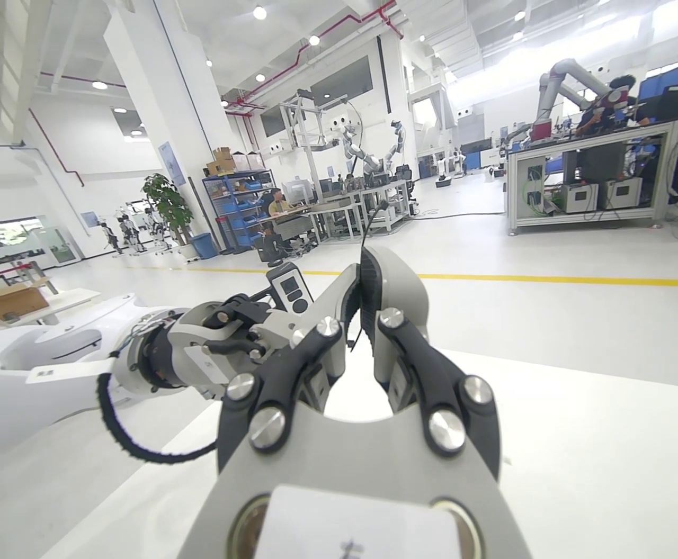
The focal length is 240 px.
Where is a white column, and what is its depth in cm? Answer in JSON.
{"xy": [159, 59], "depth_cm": 350.3}
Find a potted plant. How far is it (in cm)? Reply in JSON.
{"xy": [170, 204], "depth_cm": 417.3}
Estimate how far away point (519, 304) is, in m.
1.647
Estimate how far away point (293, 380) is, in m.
0.070
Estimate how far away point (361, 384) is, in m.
0.467
